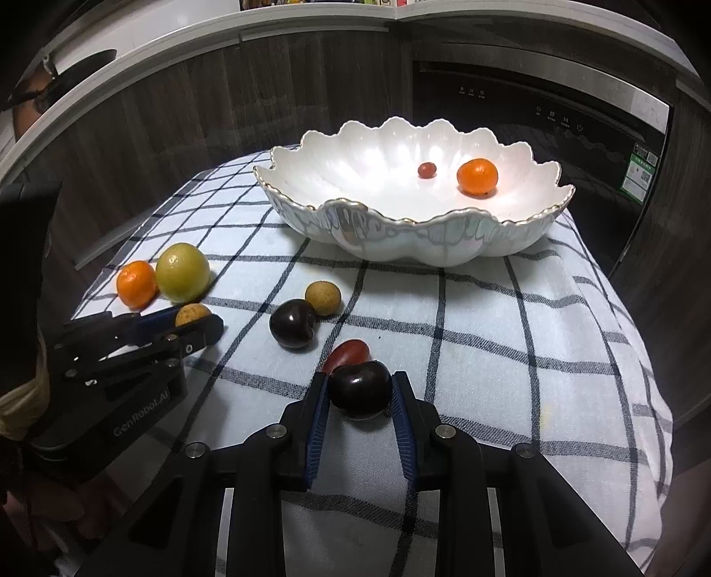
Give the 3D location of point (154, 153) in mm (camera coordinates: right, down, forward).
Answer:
(-448, -334, 399)

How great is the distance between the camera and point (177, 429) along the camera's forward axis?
12.1 cm

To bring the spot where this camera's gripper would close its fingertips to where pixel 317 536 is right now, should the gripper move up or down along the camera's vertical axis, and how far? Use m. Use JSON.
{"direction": "down", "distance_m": 0.067}

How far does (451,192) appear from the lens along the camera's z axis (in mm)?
271

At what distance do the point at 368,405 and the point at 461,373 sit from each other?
6.2 centimetres

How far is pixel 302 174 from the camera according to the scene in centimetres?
26.8

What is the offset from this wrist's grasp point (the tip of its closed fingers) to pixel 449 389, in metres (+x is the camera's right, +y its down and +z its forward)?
(0.047, 0.008, 0.006)

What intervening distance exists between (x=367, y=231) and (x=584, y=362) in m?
0.155

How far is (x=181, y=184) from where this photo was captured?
488mm

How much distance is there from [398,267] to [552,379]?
13.4 centimetres

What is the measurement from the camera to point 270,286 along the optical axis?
0.657ft

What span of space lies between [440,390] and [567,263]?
164mm

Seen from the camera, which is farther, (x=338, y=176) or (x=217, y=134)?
(x=217, y=134)

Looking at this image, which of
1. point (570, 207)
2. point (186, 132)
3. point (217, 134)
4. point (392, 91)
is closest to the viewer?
point (570, 207)

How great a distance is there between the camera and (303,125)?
1.773ft

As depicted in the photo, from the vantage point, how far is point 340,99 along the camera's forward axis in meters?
0.526

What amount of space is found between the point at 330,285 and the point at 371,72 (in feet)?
2.178

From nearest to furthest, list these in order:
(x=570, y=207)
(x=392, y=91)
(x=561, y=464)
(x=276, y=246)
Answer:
(x=561, y=464)
(x=276, y=246)
(x=570, y=207)
(x=392, y=91)

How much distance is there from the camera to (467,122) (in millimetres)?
461

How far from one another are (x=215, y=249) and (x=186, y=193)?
214mm

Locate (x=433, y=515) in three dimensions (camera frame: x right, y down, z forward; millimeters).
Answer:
(33, 94, 92)

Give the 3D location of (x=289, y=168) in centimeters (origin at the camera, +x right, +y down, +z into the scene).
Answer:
(-7.2, -14.3, 25.2)

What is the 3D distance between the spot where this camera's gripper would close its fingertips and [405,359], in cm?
3.3

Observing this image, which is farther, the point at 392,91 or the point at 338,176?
the point at 392,91

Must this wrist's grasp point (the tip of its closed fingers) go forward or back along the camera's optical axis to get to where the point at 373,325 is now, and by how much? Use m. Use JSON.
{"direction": "forward", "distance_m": 0.039}

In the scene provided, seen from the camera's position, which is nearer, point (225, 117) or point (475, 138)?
point (475, 138)

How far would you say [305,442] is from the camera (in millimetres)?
73
